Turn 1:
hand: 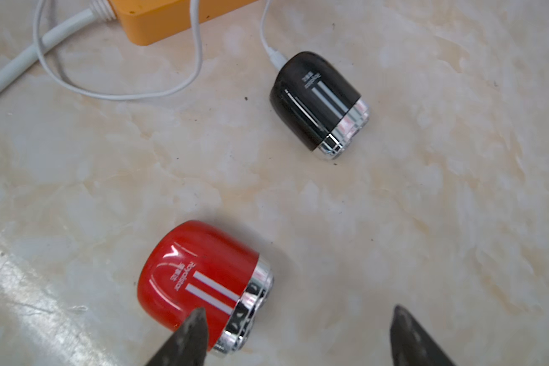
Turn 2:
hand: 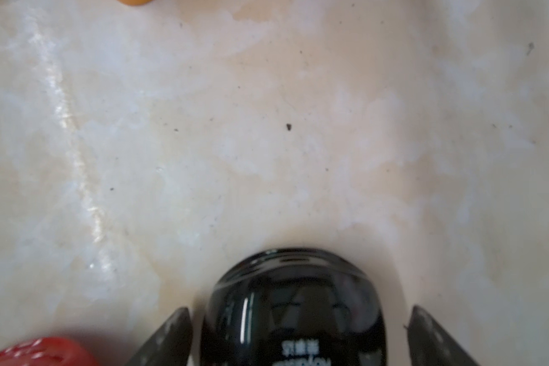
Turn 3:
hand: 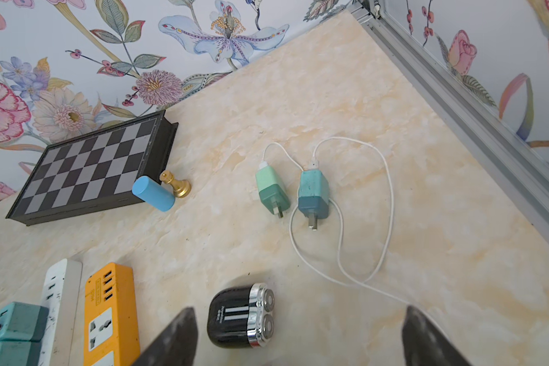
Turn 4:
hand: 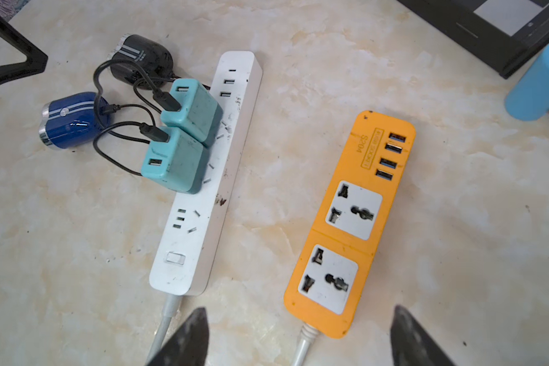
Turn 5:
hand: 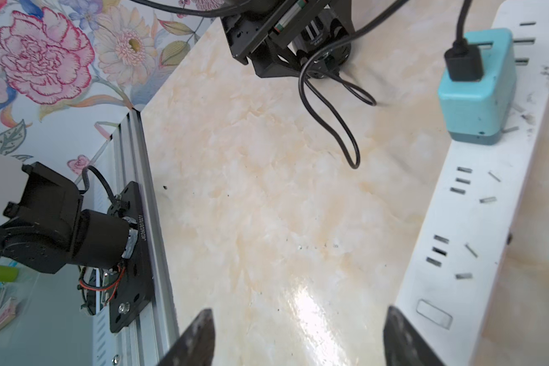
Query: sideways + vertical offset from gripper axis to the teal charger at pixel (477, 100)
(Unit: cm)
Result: Right by 8.6 centimetres; up by 5.4 centimetres.
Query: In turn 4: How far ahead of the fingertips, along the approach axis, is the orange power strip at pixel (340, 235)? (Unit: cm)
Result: 10.2 centimetres.
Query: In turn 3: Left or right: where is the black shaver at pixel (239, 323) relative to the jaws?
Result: Left.
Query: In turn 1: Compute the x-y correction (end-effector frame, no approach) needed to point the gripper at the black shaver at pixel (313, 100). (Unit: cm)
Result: Right by 0.8 centimetres; up by 3.9 centimetres.
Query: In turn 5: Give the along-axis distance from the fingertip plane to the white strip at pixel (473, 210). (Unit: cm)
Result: 6.9 centimetres.
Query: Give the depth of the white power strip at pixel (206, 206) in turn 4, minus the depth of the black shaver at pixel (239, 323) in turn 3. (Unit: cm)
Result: -4.2 centimetres.
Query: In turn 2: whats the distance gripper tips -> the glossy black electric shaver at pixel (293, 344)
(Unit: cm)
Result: 2.0 centimetres.
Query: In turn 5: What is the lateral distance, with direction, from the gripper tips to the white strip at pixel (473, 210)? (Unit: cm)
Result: Right by 9.6 centimetres.
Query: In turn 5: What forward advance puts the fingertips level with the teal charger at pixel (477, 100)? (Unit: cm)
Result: 7.4 centimetres.
